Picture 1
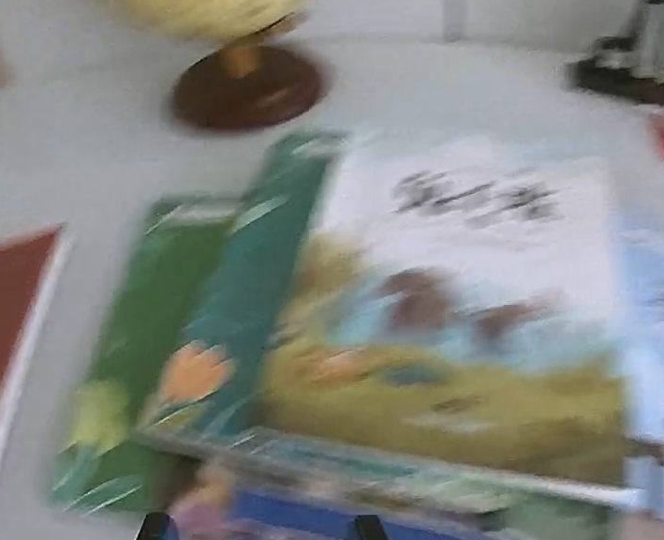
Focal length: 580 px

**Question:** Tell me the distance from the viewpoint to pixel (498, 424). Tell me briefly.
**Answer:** Estimated at 22.6cm.

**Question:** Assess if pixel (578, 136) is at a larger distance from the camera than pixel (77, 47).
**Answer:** no

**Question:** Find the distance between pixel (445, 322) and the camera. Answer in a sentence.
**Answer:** It's 26.2cm away.

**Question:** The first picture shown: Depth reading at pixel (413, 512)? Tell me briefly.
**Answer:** About 22.0cm from the camera.

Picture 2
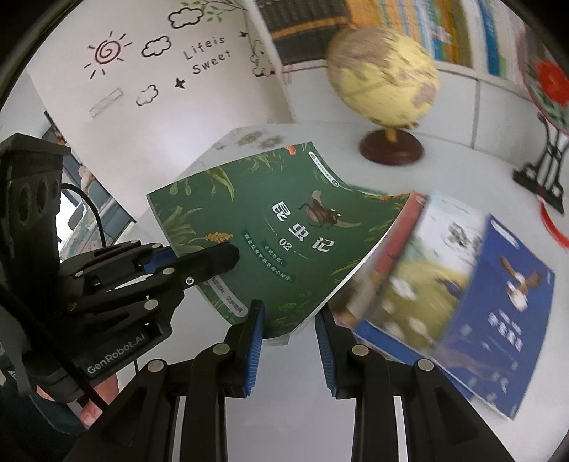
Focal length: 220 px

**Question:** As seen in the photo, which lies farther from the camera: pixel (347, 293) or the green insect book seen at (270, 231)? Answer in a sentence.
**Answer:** It's pixel (347, 293).

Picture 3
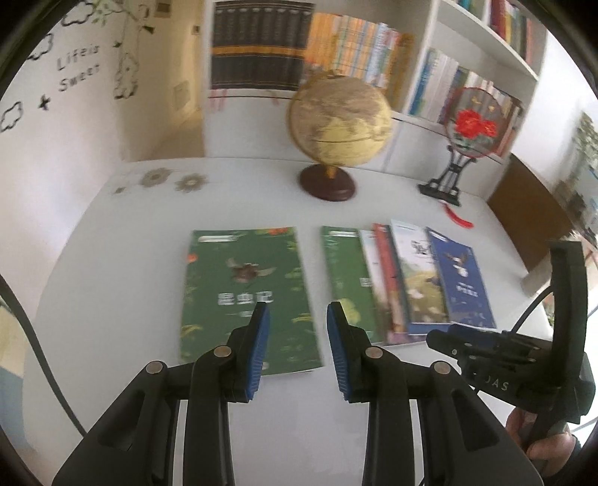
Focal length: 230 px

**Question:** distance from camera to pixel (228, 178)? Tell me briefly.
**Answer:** Maybe 49.7cm.

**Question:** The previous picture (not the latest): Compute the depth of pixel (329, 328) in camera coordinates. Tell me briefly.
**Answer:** Maybe 9.5cm.

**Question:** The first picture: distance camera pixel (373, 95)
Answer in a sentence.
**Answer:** It's roughly 47.1cm from the lens.

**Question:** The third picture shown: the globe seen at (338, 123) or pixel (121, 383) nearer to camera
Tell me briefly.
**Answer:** Going with pixel (121, 383).

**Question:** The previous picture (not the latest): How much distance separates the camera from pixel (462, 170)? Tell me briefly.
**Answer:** Roughly 29.6cm from the viewpoint.

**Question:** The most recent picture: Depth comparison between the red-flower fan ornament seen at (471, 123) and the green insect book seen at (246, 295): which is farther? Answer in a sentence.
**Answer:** It's the red-flower fan ornament.

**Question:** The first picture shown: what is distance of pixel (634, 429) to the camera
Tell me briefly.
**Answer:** 22.6cm from the camera.

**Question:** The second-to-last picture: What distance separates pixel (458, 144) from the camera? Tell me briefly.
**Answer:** Approximately 33.7cm.

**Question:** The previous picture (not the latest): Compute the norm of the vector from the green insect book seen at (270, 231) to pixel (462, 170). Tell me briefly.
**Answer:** Around 39.3cm.

